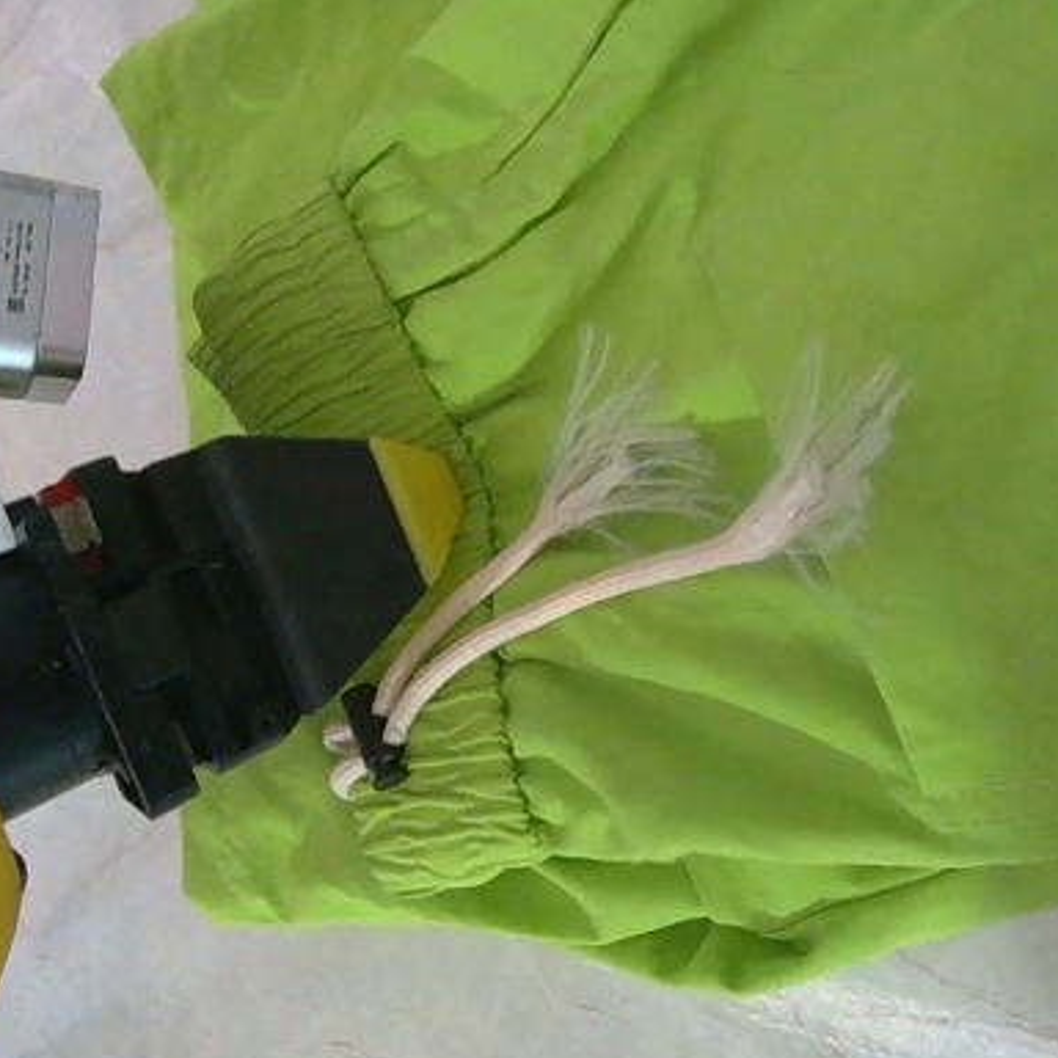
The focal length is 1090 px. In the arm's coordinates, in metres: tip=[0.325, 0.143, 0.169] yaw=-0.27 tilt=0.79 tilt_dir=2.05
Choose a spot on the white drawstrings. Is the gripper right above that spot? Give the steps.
White drawstrings: pixel (632, 577)
Spot straight below the gripper: (917, 689)
Gap right in the picture ≈ -0.053 m
Gap up in the picture ≈ 0.019 m
Picture right, in the arm's axes = (cos(yaw), sin(yaw)) = (cos(-0.27), sin(-0.27)) = (0.964, -0.267)
Picture up, in the arm's axes = (-sin(yaw), cos(yaw)) = (0.267, 0.964)
Move = gap right × picture right + gap up × picture up = -0.053 × (0.964, -0.267) + 0.019 × (0.267, 0.964) = (-0.046, 0.032) m
New position = tip + move = (0.325, 0.143) + (-0.046, 0.032) = (0.279, 0.175) m
Length of the move = √((-0.046)² + 0.032²) = 0.056 m
Lined up (within 0.02 m)? 0.056 ≥ 0.02, so no
